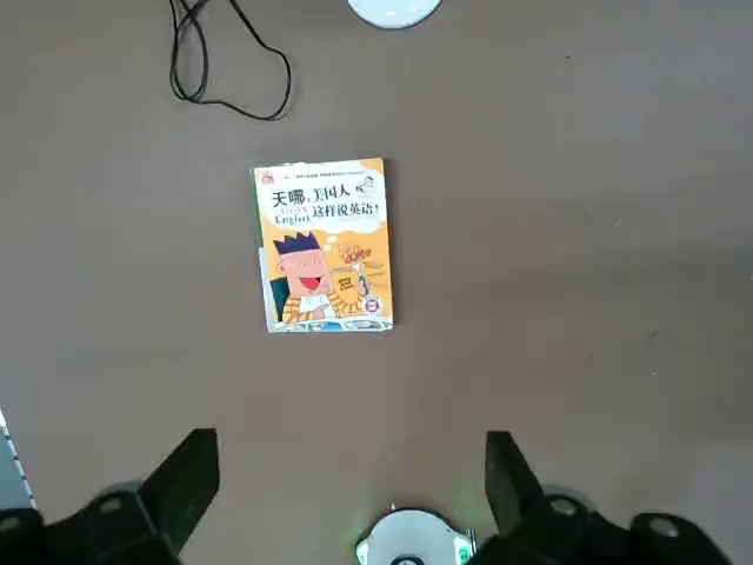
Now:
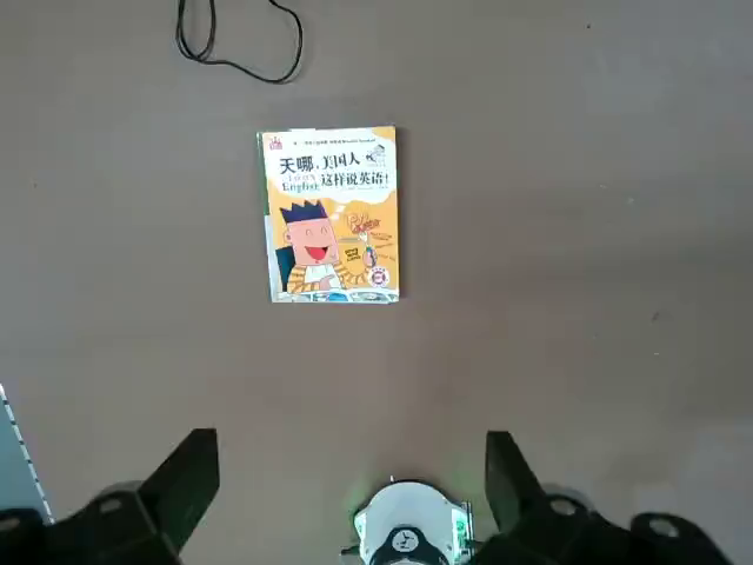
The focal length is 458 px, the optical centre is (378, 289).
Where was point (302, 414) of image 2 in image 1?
[301, 444]
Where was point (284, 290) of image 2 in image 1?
[279, 320]
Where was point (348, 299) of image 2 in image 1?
[343, 328]
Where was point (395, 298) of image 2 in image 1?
[389, 325]
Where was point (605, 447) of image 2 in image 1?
[608, 471]
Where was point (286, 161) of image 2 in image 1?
[278, 195]
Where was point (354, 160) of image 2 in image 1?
[344, 192]
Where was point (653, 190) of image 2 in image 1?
[641, 212]
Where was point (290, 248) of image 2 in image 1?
[284, 279]
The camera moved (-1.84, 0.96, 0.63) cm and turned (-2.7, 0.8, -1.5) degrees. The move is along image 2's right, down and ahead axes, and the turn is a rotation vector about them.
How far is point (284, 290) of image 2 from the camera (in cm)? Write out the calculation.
Same point in image 1: (279, 320)
Lens distortion: small
With the camera's turn undone = (279, 320) rotated by (2.7, -0.8, 1.5) degrees = (272, 296)
Shift in x = 272 - 284 = -12 px
Pixels from centre = 272 - 378 = -106 px
Depth = (focal length × move right - pixels from centre × move ahead) / shift = (458 × (-1.84) - (-106) × 0.63) / (-12) = (-842.72 - (-66.78)) / (-12) = -775.94 / (-12) = 64.7 cm
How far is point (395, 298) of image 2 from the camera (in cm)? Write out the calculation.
Same point in image 1: (389, 325)
Lens distortion: small
With the camera's turn undone = (389, 325) rotated by (2.7, -0.8, 1.5) degrees = (382, 304)
Shift in x = 382 - 395 = -13 px
Pixels from centre = 382 - 378 = 4 px
Depth = (focal length × move right - pixels from centre × move ahead) / shift = (458 × (-1.84) - 4 × 0.63) / (-13) = (-842.72 - 2.52) / (-13) = -845.24 / (-13) = 65.0 cm
